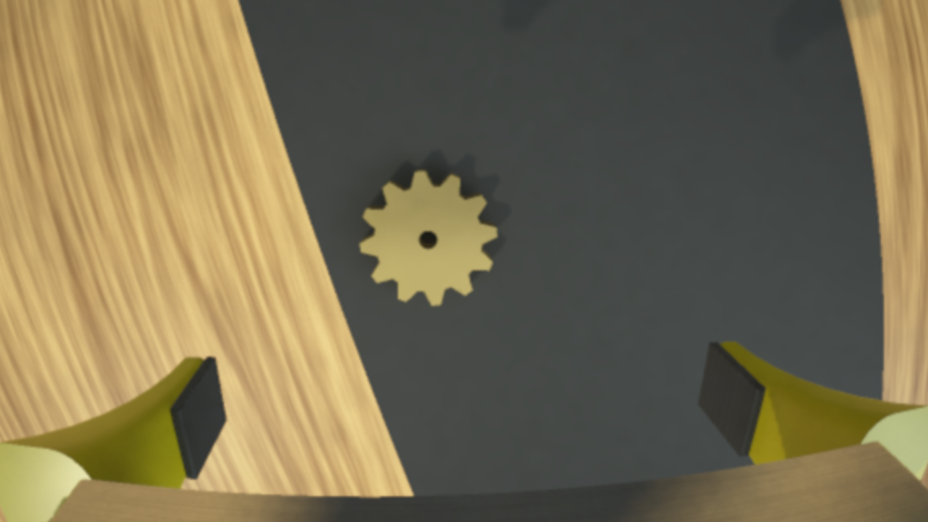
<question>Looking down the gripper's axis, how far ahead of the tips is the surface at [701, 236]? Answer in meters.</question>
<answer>Around 0.11m forward.</answer>
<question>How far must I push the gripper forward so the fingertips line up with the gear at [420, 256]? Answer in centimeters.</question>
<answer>11cm forward.</answer>
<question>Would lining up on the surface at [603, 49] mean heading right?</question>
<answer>Yes.</answer>
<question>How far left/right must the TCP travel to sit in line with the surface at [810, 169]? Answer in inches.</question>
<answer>Approximately 6in right.</answer>
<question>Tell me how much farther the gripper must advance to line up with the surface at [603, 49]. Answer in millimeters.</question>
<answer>119mm forward.</answer>
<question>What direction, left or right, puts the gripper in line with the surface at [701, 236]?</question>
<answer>The answer is right.</answer>
